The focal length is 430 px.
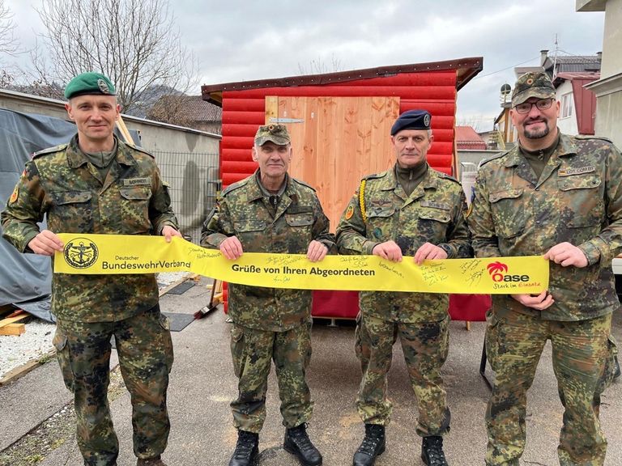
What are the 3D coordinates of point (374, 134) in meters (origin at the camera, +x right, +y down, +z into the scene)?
(0.71, -1.09, 4.76)

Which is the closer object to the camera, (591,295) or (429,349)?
(591,295)

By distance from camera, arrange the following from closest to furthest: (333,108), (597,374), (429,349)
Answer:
(597,374), (429,349), (333,108)

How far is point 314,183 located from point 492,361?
10.1 ft

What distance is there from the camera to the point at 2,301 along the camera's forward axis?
4715mm

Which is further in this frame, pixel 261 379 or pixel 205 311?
pixel 205 311

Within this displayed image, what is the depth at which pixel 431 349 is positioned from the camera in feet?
8.16

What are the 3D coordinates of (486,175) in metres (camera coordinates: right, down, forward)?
(0.94, -0.31, 2.29)

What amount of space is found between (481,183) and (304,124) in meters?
2.88

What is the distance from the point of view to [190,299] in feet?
20.2

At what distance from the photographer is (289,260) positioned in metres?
2.48

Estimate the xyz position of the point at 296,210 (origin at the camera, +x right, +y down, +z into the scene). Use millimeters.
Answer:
(-89, -133, 2555)

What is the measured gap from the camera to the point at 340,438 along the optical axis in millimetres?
2885

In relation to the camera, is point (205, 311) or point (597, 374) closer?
point (597, 374)

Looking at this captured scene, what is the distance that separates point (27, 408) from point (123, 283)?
1.76 meters

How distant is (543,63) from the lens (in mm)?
33875

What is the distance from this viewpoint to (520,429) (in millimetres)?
2236

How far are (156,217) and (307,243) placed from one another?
90cm

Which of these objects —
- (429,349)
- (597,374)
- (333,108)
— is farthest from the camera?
(333,108)

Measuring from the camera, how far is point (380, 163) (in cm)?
478

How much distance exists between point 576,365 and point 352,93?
3.56 metres

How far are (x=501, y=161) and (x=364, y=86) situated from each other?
2.77 metres

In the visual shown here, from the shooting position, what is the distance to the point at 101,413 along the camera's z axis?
2.29 metres
